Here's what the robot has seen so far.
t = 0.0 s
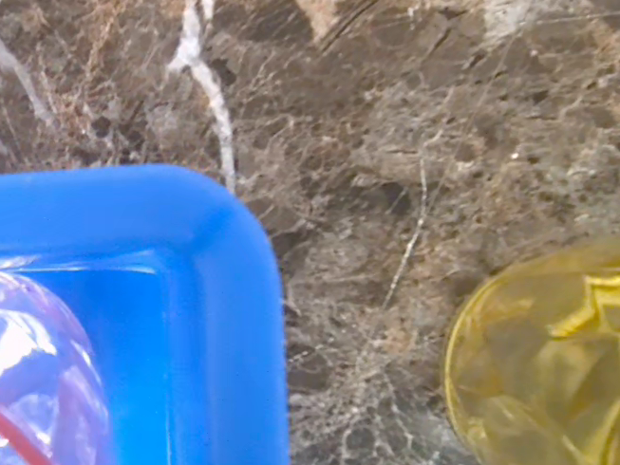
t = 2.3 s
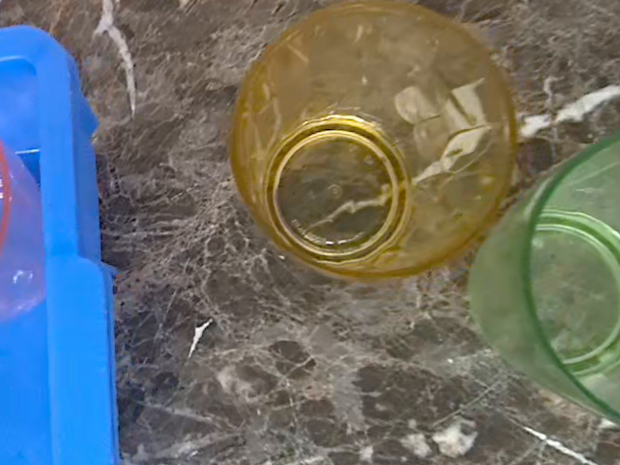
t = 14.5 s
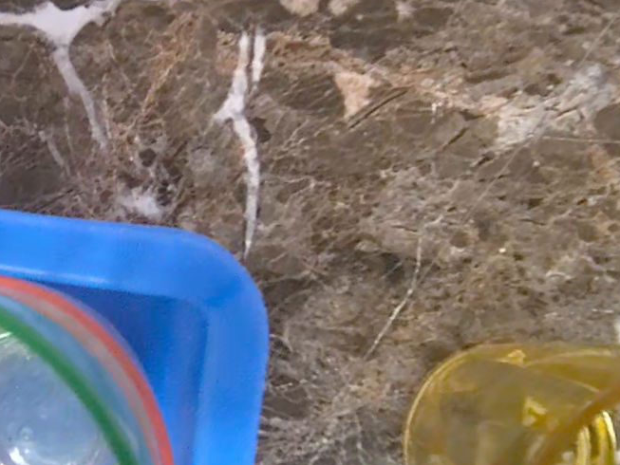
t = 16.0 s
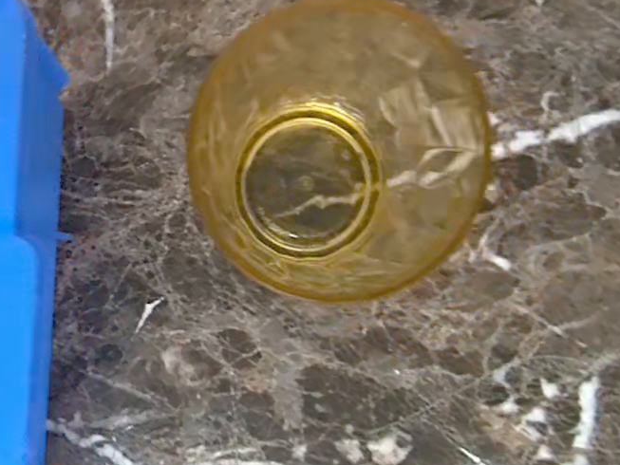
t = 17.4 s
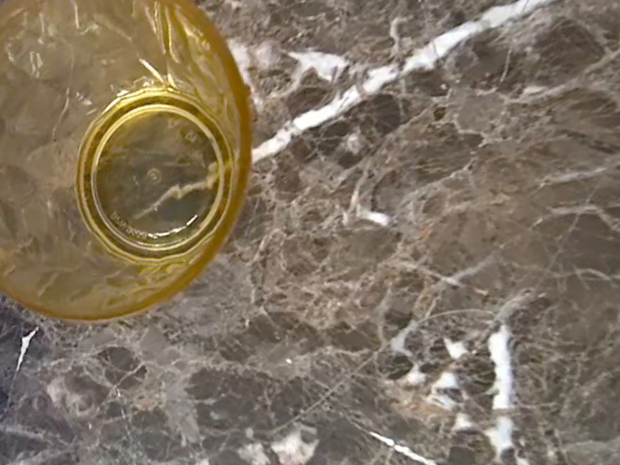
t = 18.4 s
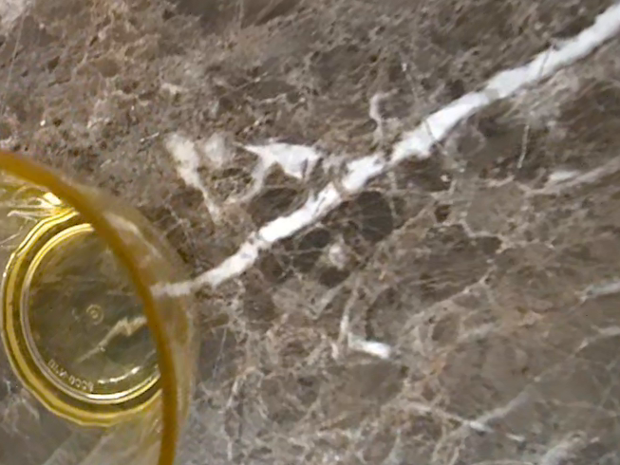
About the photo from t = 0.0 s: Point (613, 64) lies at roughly 22.0 cm from the camera.
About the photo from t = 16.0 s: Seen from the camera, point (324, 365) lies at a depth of 28.1 cm.
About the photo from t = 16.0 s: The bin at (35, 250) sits 17.9 cm from the camera.
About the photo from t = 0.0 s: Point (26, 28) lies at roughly 17.9 cm from the camera.
